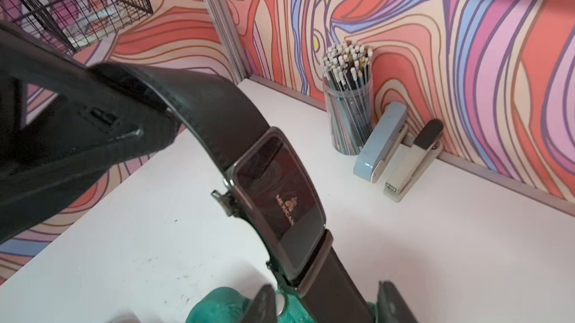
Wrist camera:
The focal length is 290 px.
Question: The blue stapler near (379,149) lands on which side, left or right, if the image is flipped side-to-side?
Answer: left

Question: From the camera's point of view, which way should the gripper move to reach the blue stapler, left or right?
Answer: right

